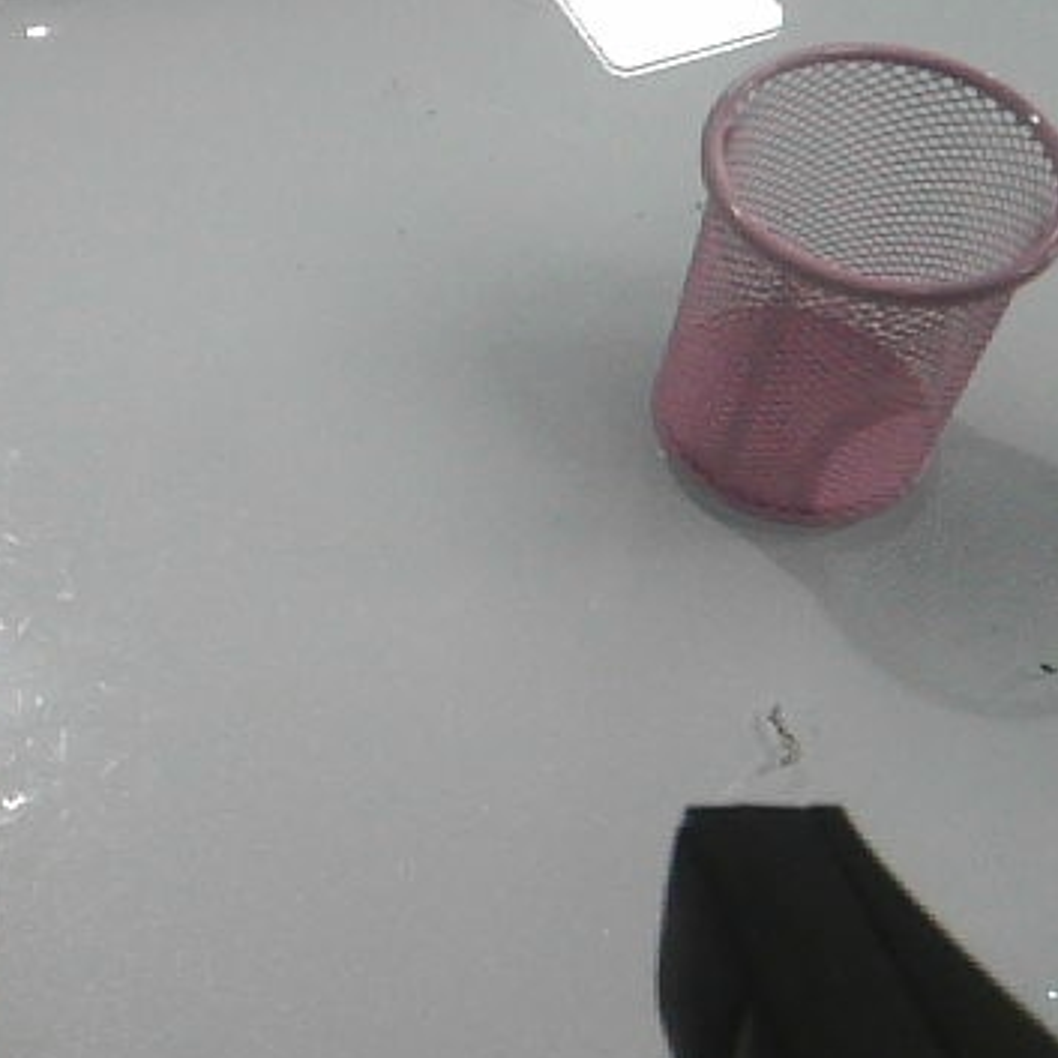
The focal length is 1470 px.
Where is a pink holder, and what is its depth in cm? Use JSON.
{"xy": [888, 190], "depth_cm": 39.9}
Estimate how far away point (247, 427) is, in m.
0.438
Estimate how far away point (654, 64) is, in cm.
52.7
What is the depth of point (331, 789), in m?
0.374
